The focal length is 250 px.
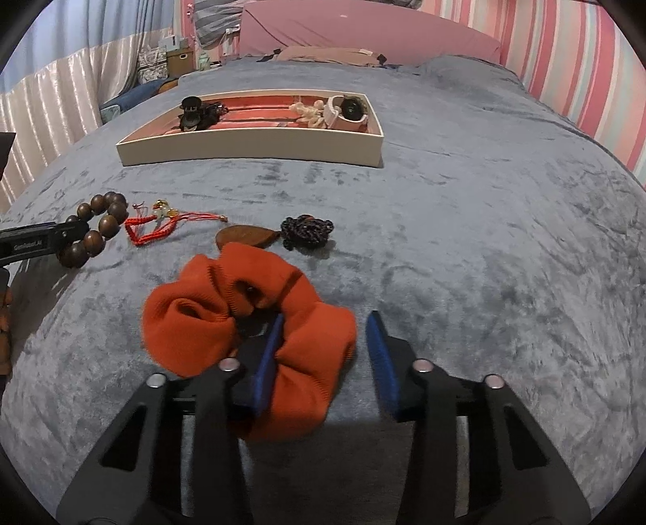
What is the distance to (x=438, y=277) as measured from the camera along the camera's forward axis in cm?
14.9

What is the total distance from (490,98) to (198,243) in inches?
37.04

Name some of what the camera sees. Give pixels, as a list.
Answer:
- orange scrunchie (246, 319)
- brown wooden pendant (246, 238)
- black cord knot (307, 230)
- red cord charm (162, 226)

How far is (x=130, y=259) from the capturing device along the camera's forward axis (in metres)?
0.138

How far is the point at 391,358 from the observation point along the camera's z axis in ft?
0.272

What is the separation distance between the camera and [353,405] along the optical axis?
0.100 m

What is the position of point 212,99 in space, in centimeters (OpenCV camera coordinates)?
(-21.2, -30.2, 37.7)

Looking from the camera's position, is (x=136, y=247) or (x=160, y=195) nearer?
(x=136, y=247)

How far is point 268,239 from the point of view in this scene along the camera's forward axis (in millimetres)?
154

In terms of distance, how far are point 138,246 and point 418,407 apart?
19.1 centimetres

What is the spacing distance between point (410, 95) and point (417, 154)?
47.8 centimetres

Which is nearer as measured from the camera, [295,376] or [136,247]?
[295,376]

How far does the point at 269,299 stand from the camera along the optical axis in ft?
0.342

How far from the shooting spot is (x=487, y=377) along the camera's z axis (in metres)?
0.066

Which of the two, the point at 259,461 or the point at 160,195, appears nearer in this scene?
the point at 259,461

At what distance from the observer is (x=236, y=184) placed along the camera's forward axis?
7.87 inches

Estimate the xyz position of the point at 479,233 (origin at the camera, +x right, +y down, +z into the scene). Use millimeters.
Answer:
(131, -19, 180)

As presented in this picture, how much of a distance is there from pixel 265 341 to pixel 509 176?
0.361 meters
